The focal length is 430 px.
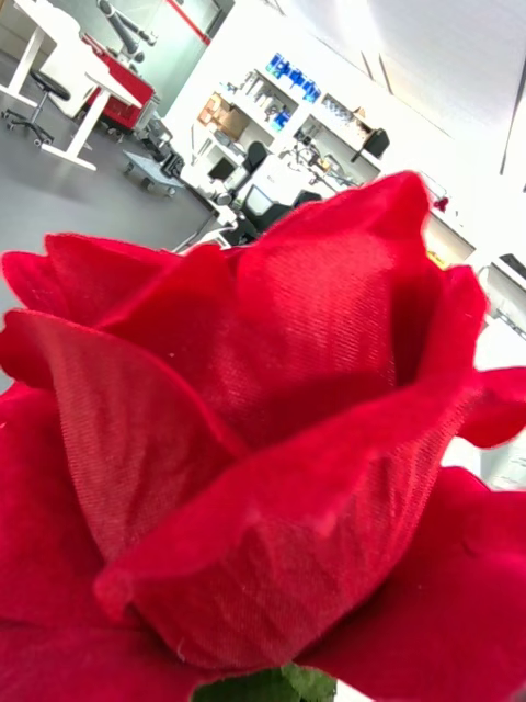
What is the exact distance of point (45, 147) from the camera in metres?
3.984

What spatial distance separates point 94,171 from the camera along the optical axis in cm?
440.4

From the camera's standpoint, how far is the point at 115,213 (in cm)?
396.1

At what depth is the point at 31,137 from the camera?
4012 millimetres

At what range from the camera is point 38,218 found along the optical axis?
2993 millimetres
